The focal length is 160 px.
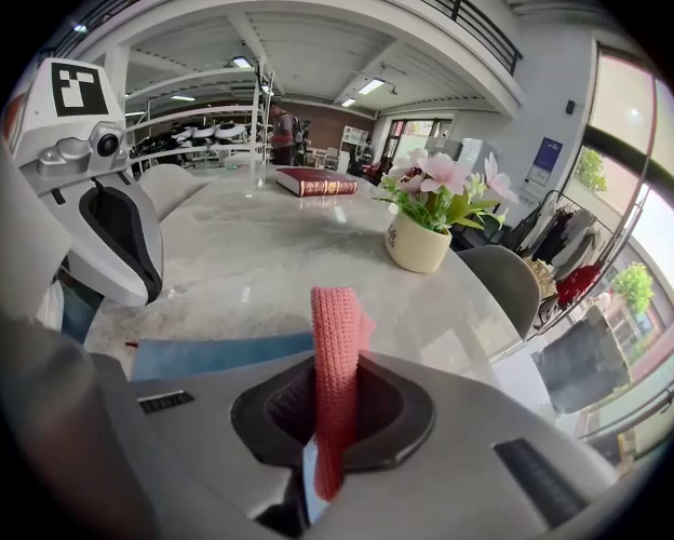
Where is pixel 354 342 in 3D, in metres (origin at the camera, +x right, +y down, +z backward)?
(0.009, 0.037, -0.078)

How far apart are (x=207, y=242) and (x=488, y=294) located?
548 millimetres

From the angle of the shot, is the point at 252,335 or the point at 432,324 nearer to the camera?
the point at 252,335

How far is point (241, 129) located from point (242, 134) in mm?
69

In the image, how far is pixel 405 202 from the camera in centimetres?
23.3

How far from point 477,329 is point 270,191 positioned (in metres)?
0.564

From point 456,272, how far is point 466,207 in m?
0.175

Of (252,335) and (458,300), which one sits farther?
(458,300)

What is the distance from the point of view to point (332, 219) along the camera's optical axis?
13.89 inches

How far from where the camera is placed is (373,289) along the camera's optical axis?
22.0 centimetres

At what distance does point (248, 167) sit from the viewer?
0.619 meters

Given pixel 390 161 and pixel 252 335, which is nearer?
pixel 252 335

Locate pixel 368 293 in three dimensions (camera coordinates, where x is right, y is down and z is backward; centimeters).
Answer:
(4.2, 3.1, -21.3)

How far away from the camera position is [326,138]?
4757 millimetres

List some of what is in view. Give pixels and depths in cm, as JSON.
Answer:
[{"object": "cloth", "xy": [335, 349], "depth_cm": 7.2}, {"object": "notebook", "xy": [218, 353], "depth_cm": 11.4}]

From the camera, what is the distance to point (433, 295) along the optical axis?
23.7cm

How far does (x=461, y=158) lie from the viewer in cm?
198.0

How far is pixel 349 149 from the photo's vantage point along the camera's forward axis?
499.8 cm
